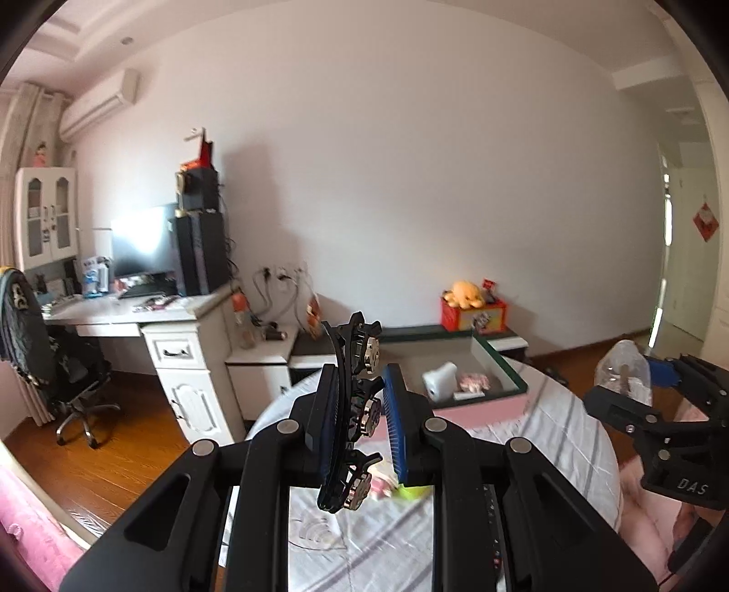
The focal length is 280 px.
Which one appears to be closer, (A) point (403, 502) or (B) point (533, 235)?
(A) point (403, 502)

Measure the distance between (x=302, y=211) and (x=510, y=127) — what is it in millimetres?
1345

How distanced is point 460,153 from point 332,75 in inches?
32.85

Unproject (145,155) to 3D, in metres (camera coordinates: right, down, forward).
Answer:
(-1.326, -0.900, 1.197)

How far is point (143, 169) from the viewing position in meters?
1.22

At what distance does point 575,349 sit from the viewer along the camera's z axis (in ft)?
5.62

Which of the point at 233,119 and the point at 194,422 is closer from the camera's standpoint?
the point at 194,422

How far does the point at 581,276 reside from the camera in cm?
154.7

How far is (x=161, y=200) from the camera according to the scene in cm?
128.6

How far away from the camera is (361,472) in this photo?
0.295ft

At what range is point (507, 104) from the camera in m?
1.24

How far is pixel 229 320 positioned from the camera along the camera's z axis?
47.84 inches

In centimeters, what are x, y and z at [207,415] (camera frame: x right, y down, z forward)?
(-67.7, 52.3, 105.7)

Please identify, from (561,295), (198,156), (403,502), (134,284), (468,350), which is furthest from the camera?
(561,295)

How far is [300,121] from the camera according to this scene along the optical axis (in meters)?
1.24

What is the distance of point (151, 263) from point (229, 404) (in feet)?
2.85

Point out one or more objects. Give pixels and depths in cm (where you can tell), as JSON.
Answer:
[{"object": "monitor", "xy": [143, 243], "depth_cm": 119.2}, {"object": "open box", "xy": [496, 364], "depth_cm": 46.1}, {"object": "white desk", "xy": [136, 318], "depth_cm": 90.5}, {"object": "office chair", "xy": [49, 364]}, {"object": "round table", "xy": [560, 437], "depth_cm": 29.5}, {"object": "hair clip", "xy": [353, 410], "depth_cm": 10.5}]

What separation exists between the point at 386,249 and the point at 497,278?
695 millimetres
